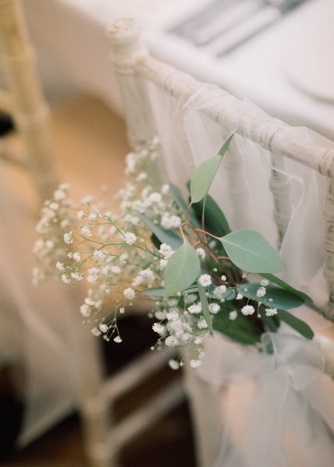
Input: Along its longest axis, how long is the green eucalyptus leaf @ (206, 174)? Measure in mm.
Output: roughly 67mm
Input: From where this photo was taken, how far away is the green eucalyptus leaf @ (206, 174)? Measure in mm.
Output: roughly 807mm
